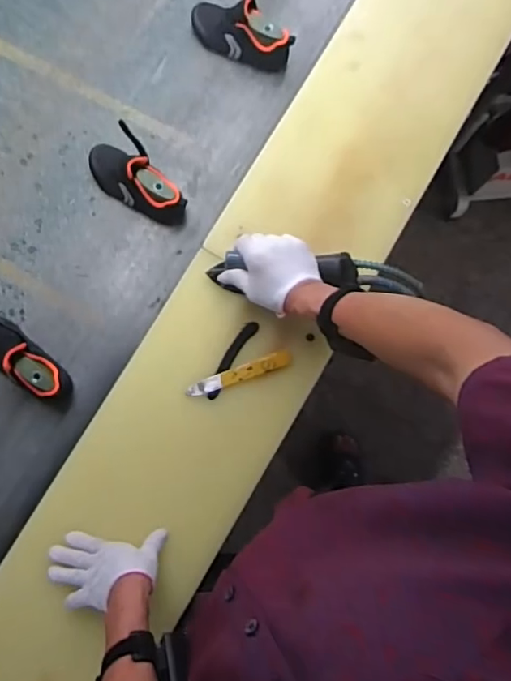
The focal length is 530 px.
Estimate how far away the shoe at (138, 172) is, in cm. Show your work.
Edge pixels: (103, 144), (170, 226)
Real size across the view ≈ 17.6 cm
Size in the image = √((170 − 103)² + (226 − 144)²) = 106 px
Depth = focal length × real size / size in the image = 530 × 17.6 / 106 = 88.0 cm
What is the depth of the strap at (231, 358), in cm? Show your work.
Edge pixels: (253, 322), (207, 397)
Real size across the view ≈ 13.9 cm
Size in the image = √((253 − 207)² + (397 − 322)²) = 88 px
Depth = focal length × real size / size in the image = 530 × 13.9 / 88 = 83.7 cm
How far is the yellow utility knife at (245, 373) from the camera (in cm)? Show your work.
Edge pixels: (186, 394), (291, 354)
Real size across the view ≈ 17.3 cm
Size in the image = √((291 − 186)² + (394 − 354)²) = 112 px
Depth = focal length × real size / size in the image = 530 × 17.3 / 112 = 81.9 cm
